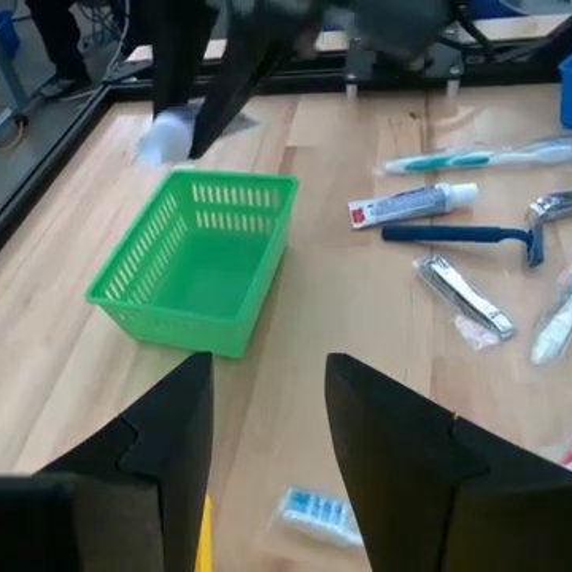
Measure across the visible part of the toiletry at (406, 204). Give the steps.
Actual size ~ 10.3 cm
Edge pixels: (352, 214), (477, 192)
Apparent size = sqrt((477 - 352)**2 + (214 - 192)**2) = 127 px
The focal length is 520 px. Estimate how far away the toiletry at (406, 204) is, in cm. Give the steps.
Distance = focal length * actual size / apparent size = 520 * 10.3 / 127 = 42.2 cm
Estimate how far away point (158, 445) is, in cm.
6.7
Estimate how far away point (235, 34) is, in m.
0.219
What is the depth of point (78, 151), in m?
0.606
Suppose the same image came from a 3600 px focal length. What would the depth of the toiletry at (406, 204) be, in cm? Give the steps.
Distance = focal length * actual size / apparent size = 3600 * 10.3 / 127 = 292.0 cm
